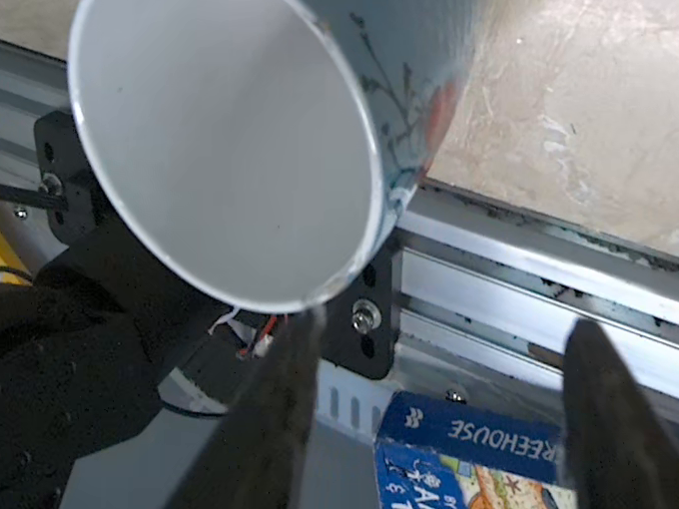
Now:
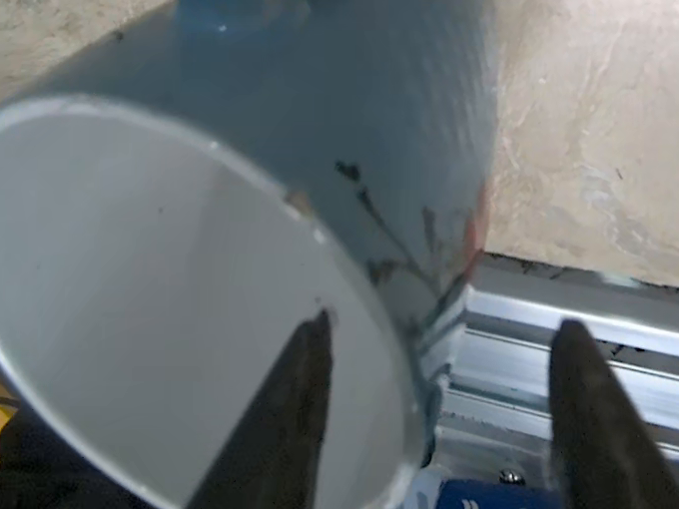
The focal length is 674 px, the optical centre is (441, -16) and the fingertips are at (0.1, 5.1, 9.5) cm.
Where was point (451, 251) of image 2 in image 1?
[420, 101]
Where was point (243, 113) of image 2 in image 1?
out of view
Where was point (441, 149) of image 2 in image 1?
[426, 38]
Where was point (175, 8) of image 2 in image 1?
out of view
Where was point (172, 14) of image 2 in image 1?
out of view
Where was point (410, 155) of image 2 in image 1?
[402, 29]
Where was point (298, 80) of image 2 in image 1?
out of view
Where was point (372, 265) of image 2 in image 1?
[364, 80]
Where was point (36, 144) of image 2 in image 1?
out of view
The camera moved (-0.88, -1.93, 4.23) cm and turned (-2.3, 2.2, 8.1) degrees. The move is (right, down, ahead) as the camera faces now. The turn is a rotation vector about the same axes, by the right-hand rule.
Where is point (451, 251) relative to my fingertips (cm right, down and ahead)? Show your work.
In image 1: (420, 101)
Lens distortion: small
Without the rotation = (420, 101) rotated by (2.3, -2.2, -8.1) degrees = (409, 77)
Parallax in y = 77 − 251 = -174 px
Pixels from centre = 77 − (-16) = 93 px
Depth = (focal length × move down − pixels from centre × move ahead) / parallax = (674 × (-1.93) − 93 × 4.23) / (-174) = (-1300.82 − 393.39) / (-174) = -1694.21 / (-174) = 9.7 cm
Right of the camera ≈ 0.1 cm
Down from the camera ≈ 3.6 cm
From the fingertips = (right, down, depth) − fingertips = (0.1, 3.6, 9.7) − (0.1, 5.1, 9.5) = (0.0, -1.5, 0.2) cm
Between the fingers? maybe
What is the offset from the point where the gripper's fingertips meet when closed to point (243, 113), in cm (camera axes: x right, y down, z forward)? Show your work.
In image 1: out of view, so can't triangulate
Depth by eye ≈ 8.8 cm
Right of the camera = (x − centre x) × depth / focal length = (243 − 441) × 8.8 / 674 = -2.6 cm
Down from the camera = (y − centre y) × depth / focal length = (113 − (-16)) × 8.8 / 674 = 1.7 cm
From the fingertips = (right, down, depth) − fingertips = (-2.6, 1.7, 8.8) − (0.1, 5.1, 9.5) = (-2.7, -3.4, -0.7) cm
Between the fingers? no
